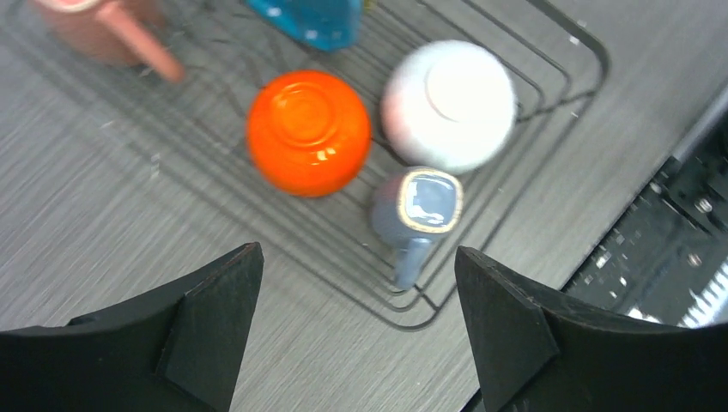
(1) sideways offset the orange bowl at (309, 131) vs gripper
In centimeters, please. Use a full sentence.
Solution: In the left-right direction, the orange bowl at (309, 131) is displaced from the claw by 3.8 cm left.
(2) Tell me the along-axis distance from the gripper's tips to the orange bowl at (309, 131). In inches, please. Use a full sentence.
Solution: The orange bowl at (309, 131) lies ahead of the gripper tips, along the gripper axis, by 5.7 in.
